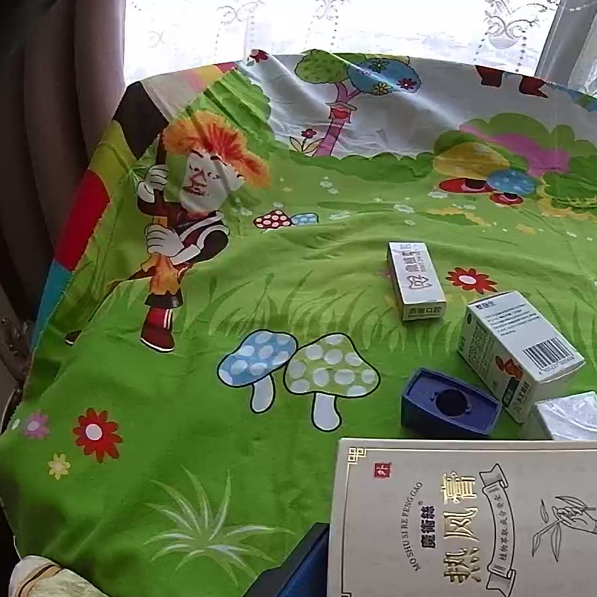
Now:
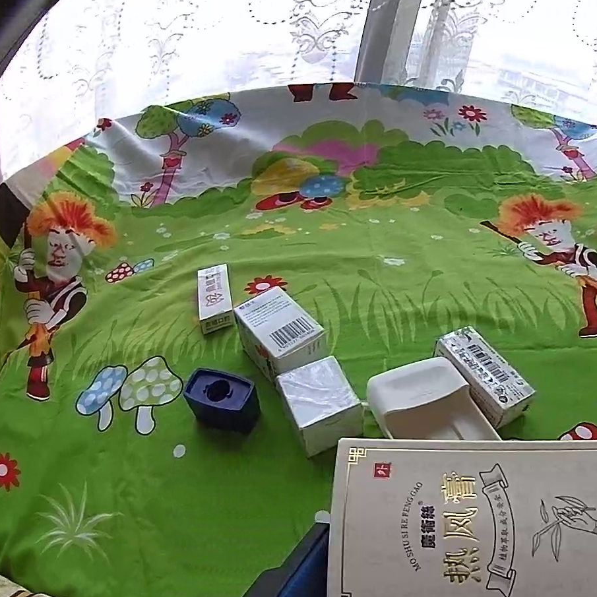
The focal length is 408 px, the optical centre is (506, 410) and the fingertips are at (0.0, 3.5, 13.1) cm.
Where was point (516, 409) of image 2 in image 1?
out of view
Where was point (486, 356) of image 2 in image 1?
out of view
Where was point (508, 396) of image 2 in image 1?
out of view
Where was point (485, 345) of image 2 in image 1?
out of view
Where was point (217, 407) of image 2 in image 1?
[453, 424]
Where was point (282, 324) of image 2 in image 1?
[536, 341]
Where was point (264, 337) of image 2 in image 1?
[517, 352]
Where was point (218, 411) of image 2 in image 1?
[454, 428]
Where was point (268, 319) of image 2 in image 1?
[516, 330]
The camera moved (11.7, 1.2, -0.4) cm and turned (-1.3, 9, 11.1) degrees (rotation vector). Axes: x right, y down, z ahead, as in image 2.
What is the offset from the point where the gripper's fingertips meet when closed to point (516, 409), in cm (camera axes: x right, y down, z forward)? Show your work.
Same point in image 1: out of view, so can't triangulate
Estimated depth ≈ 27.1 cm
Right of the camera = (x − centre x) × depth ÷ focal length = (516 − 506) × 27.1 ÷ 408 = 0.7 cm
Down from the camera = (y − centre y) × depth ÷ focal length = (409 − 410) × 27.1 ÷ 408 = -0.1 cm
From the fingertips = (right, down, depth) − fingertips = (0.7, -0.1, 27.1) − (0.0, 3.5, 13.1) = (0.7, -3.6, 14.0) cm
Between the fingers? no
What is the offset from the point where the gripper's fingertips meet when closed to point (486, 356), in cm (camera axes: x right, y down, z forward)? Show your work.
Same point in image 1: out of view, so can't triangulate
Estimated depth ≈ 28.1 cm
Right of the camera = (x − centre x) × depth ÷ focal length = (486 − 506) × 28.1 ÷ 408 = -1.4 cm
Down from the camera = (y − centre y) × depth ÷ focal length = (356 − 410) × 28.1 ÷ 408 = -3.7 cm
From the fingertips = (right, down, depth) − fingertips = (-1.4, -3.7, 28.1) − (0.0, 3.5, 13.1) = (-1.4, -7.2, 15.0) cm
Between the fingers? no
